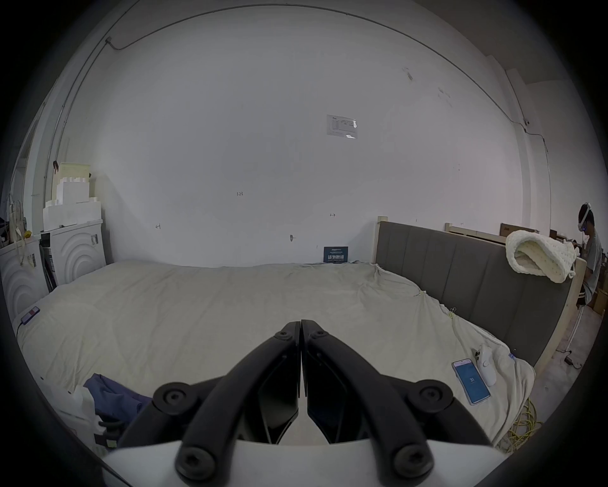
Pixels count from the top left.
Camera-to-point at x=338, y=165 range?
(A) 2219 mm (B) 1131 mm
B
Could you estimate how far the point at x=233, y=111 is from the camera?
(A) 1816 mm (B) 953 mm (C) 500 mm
B
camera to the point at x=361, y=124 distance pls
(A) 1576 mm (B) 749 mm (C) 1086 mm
C
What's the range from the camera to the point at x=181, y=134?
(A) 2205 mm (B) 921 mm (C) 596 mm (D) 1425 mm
B
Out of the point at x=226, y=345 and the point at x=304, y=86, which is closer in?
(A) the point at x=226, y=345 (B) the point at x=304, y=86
A
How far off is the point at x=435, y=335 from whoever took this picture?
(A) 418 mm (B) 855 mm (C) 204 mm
A
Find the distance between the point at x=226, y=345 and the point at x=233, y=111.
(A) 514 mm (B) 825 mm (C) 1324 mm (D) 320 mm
C
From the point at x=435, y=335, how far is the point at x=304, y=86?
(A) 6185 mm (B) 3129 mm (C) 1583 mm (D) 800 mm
C
